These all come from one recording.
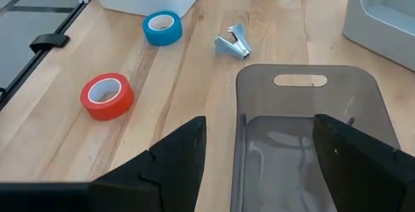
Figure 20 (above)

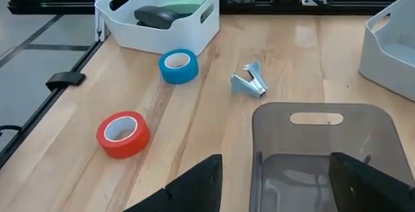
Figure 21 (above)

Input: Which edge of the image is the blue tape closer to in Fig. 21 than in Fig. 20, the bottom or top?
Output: bottom
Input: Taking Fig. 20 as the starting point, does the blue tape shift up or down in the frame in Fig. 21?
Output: down
